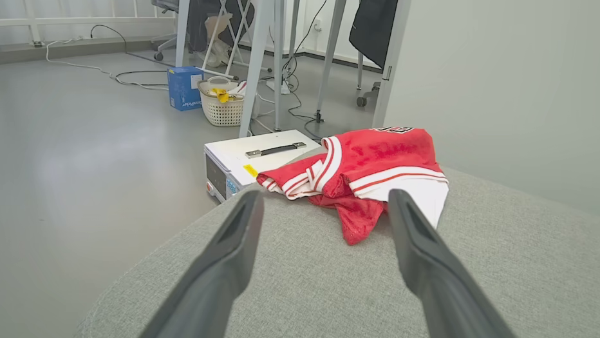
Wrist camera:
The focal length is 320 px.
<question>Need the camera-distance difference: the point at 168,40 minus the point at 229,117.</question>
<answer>roughly 101cm</answer>
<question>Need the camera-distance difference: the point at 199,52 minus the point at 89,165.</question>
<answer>roughly 98cm</answer>
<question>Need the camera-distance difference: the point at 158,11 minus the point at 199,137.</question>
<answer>roughly 103cm</answer>
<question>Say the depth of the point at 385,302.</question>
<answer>roughly 25cm</answer>
